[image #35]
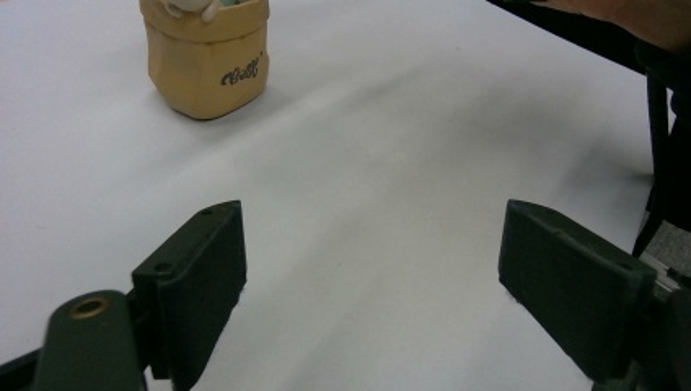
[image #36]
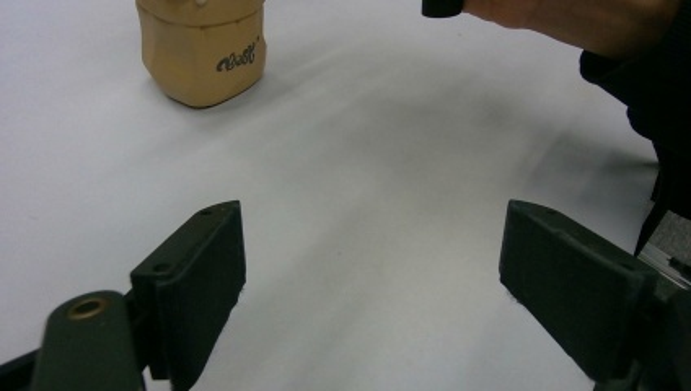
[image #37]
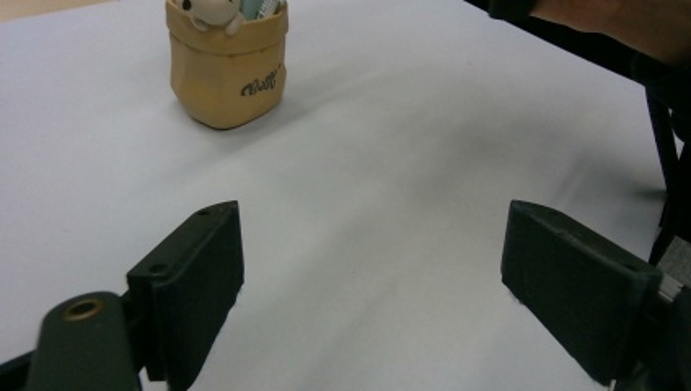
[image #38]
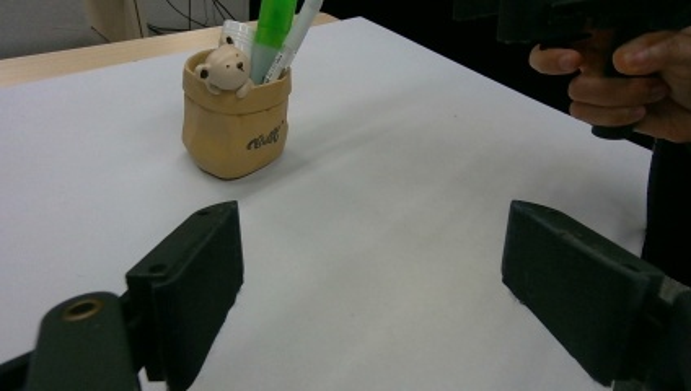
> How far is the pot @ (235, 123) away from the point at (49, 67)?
Straight line: 0.289 m.
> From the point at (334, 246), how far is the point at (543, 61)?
Estimated: 0.202 m.
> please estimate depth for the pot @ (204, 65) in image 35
0.220 m.
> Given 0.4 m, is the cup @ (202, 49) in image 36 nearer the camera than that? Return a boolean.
True
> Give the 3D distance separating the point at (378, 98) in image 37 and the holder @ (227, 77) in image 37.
About 0.143 m, straight-line.
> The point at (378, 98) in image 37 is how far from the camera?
Depth: 0.322 m.
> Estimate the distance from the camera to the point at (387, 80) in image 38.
It's 0.470 m away.
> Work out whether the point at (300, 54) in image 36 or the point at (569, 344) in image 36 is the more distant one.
My answer is the point at (300, 54) in image 36.
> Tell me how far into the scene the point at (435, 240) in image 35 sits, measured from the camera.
0.227 m, roughly.
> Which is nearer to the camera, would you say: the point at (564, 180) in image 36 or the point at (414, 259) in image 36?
That would be the point at (414, 259) in image 36.
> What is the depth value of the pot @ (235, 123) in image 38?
I'd say 0.247 m.
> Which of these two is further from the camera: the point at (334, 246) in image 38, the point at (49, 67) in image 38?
The point at (49, 67) in image 38 is more distant.
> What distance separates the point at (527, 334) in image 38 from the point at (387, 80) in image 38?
Best guess: 0.348 m.
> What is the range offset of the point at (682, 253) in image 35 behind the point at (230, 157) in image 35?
The point at (682, 253) in image 35 sits 0.781 m further back.
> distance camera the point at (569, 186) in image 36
I'd estimate 0.268 m.
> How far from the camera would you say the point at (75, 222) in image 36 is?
Depth: 0.183 m.
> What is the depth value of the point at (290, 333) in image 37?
About 0.178 m.
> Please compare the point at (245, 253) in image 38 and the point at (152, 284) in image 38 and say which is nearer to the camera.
the point at (152, 284) in image 38
